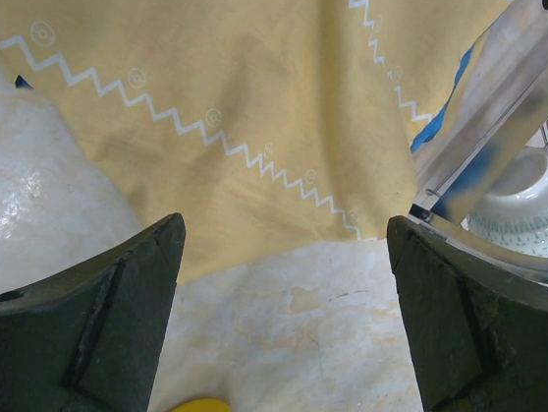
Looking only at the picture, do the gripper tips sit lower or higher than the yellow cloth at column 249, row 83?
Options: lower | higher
lower

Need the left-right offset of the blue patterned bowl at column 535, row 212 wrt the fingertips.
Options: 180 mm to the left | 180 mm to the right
180 mm to the right

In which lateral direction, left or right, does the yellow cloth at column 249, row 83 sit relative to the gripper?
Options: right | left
left

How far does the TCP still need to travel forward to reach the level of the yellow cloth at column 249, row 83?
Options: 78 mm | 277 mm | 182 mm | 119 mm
119 mm

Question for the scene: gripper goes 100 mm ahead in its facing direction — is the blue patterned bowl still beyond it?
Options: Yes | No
No

